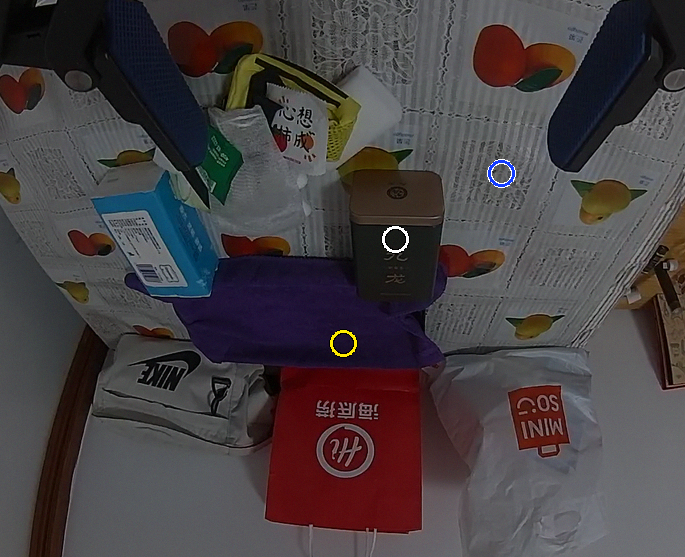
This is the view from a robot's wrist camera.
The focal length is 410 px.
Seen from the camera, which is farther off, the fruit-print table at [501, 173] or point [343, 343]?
Point [343, 343].
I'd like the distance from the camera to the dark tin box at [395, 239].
13.8 in.
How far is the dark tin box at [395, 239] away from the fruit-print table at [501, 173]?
4.7 in.
